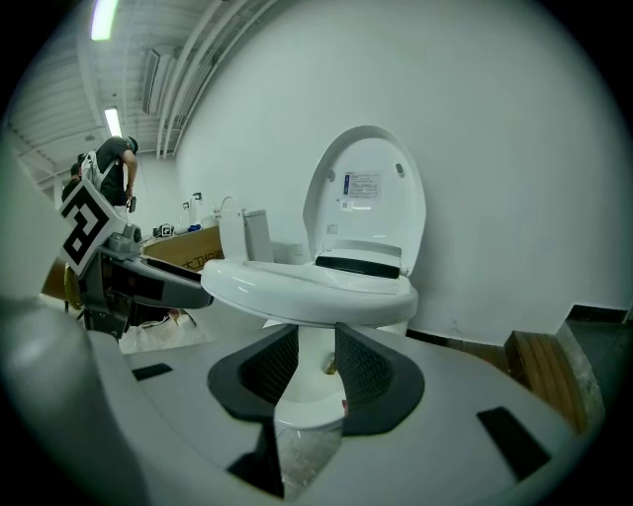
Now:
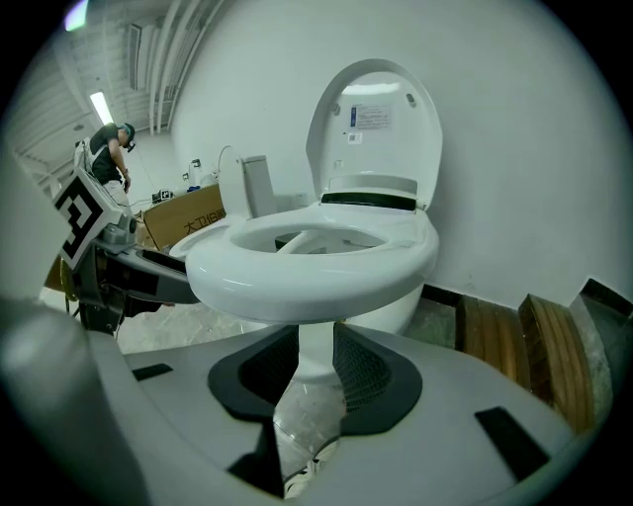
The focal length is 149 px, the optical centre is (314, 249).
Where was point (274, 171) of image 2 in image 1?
[272, 220]
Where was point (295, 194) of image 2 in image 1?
[291, 243]
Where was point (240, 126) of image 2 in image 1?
[243, 171]
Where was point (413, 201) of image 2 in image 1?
[397, 268]
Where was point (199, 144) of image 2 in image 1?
[202, 179]
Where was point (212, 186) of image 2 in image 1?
[212, 227]
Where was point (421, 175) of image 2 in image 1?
[405, 243]
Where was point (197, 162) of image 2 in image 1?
[198, 195]
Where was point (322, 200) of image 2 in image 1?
[316, 261]
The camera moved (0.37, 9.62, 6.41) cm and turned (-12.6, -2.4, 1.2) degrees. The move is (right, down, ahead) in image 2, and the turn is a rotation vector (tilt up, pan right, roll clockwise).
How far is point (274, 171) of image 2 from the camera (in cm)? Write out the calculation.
Same point in image 1: (272, 220)
Lens distortion: too large to triangulate
Depth ≈ 90.0 cm
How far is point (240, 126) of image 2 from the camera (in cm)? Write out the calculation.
Same point in image 1: (243, 171)
Lens distortion: too large to triangulate
Depth ≈ 88.7 cm
